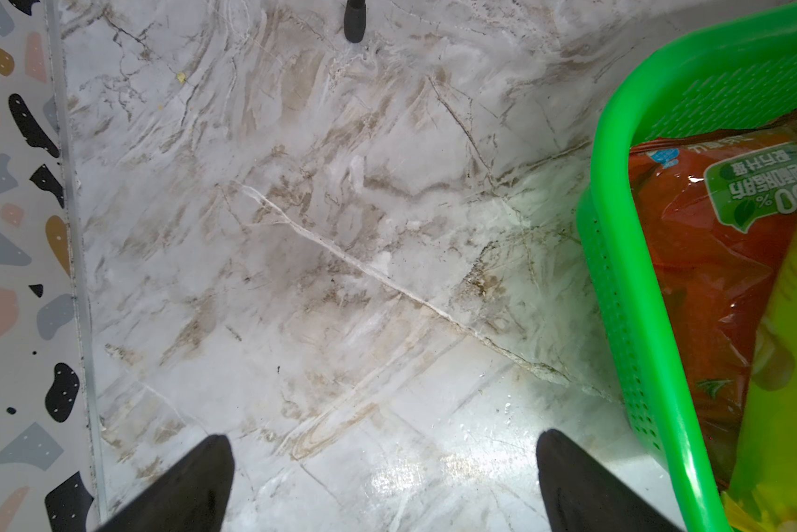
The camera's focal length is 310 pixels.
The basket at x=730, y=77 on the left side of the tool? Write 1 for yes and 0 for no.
0
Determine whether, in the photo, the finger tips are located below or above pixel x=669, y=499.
above
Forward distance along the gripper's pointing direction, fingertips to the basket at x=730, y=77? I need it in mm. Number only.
125
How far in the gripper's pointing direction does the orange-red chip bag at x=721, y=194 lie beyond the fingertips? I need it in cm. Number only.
11
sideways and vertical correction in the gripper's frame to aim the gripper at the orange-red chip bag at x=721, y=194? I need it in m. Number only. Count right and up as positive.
[0.19, 0.04]
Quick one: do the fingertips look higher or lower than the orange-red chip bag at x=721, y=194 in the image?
lower
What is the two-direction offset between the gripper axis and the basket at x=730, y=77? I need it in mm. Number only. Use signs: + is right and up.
[180, 98]
